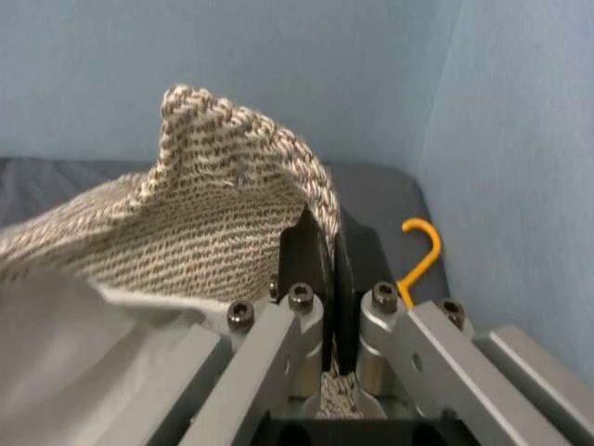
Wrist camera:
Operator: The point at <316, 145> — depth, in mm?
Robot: 556 mm
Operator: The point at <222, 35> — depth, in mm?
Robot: 456 mm
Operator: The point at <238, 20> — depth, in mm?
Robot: 442 mm
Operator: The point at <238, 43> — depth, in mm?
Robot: 460 mm
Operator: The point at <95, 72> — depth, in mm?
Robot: 512 mm
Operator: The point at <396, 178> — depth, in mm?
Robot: 550 mm
